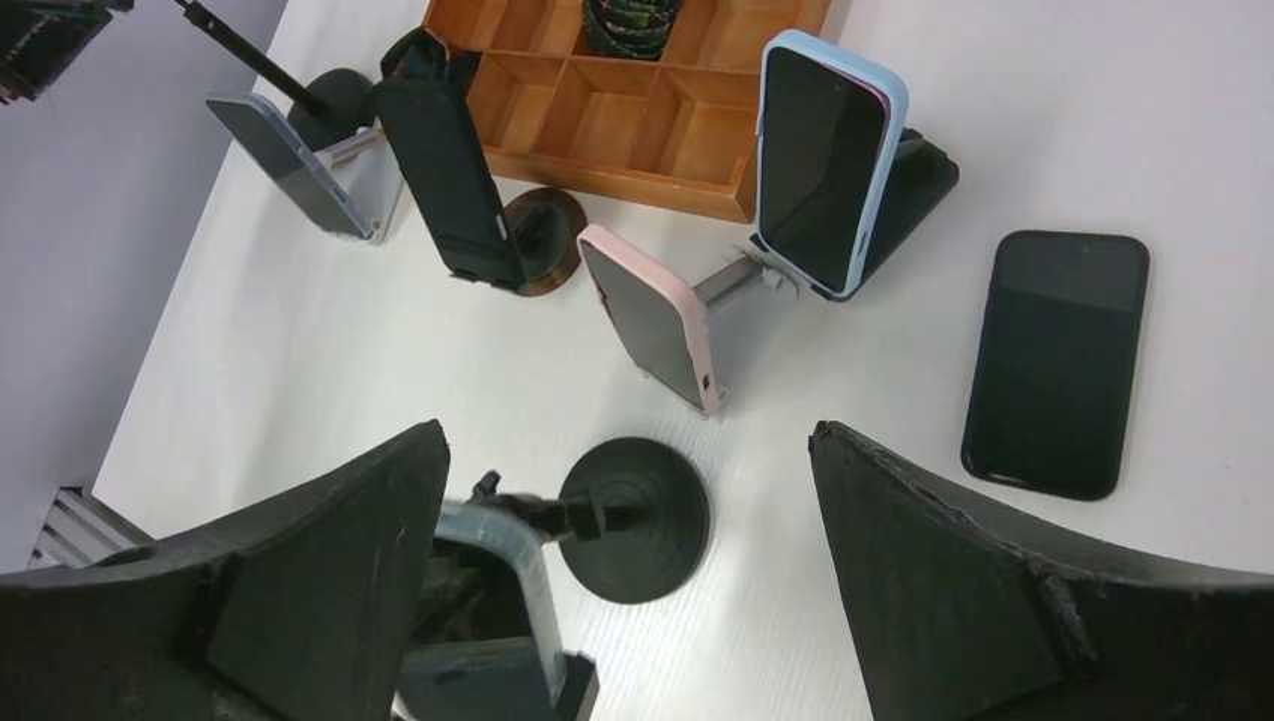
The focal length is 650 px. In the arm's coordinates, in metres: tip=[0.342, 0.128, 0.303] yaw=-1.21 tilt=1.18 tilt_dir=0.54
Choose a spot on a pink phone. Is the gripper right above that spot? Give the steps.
Pink phone: pixel (657, 311)
Where the gripper would land: (811, 499)
Error right in the image ≈ -0.050 m
Error up in the image ≈ 0.086 m
Image right, in the arm's axes = (cos(yaw), sin(yaw)) = (cos(-1.21), sin(-1.21)) = (0.353, -0.936)
Image up, in the arm's axes = (-sin(yaw), cos(yaw)) = (0.936, 0.353)
Move = error right × image right + error up × image up = -0.050 × (0.353, -0.936) + 0.086 × (0.936, 0.353) = (0.063, 0.077) m
New position = tip + move = (0.342, 0.128) + (0.063, 0.077) = (0.405, 0.205) m
Length of the move = √(0.063² + 0.077²) = 0.099 m
Lined up (within 0.02 m)? 0.099 ≥ 0.02, so no
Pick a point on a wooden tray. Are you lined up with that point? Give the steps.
Wooden tray: pixel (678, 119)
Where the gripper would land: (811, 499)
Error right in the image ≈ -0.079 m
Error up in the image ≈ 0.287 m
Image right, in the arm's axes = (cos(yaw), sin(yaw)) = (cos(-1.21), sin(-1.21)) = (0.353, -0.936)
Image up, in the arm's axes = (-sin(yaw), cos(yaw)) = (0.936, 0.353)
Move = error right × image right + error up × image up = -0.079 × (0.353, -0.936) + 0.287 × (0.936, 0.353) = (0.241, 0.175) m
New position = tip + move = (0.342, 0.128) + (0.241, 0.175) = (0.583, 0.303) m
Length of the move = √(0.241² + 0.175²) = 0.298 m
Lined up (within 0.02 m)? 0.298 ≥ 0.02, so no
